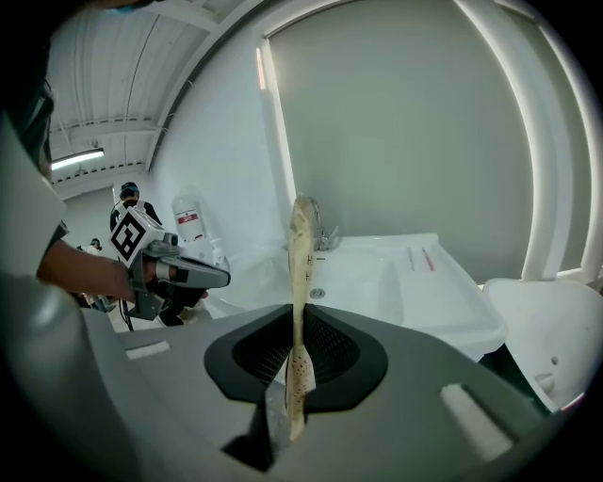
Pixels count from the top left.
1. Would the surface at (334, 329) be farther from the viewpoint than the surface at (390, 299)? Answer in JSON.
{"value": false}
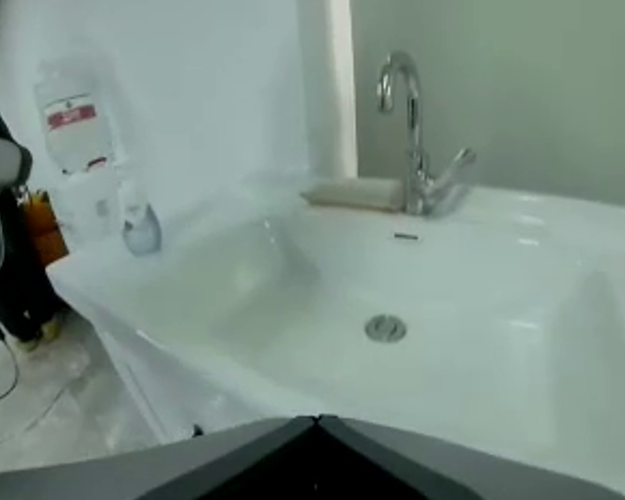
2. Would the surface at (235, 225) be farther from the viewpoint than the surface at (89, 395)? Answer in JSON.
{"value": false}
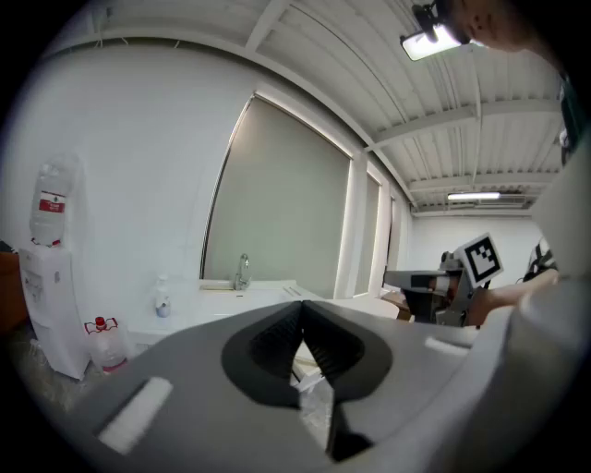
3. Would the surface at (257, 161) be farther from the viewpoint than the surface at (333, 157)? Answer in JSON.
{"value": false}
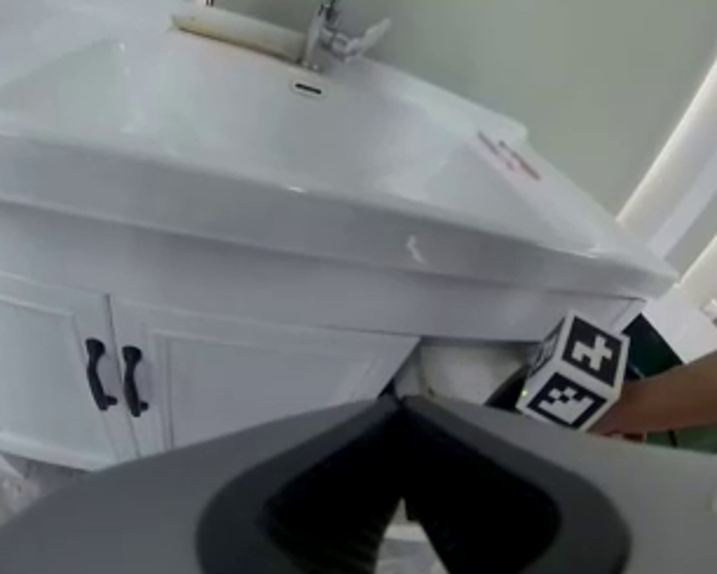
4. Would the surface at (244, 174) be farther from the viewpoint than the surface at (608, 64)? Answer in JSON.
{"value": false}
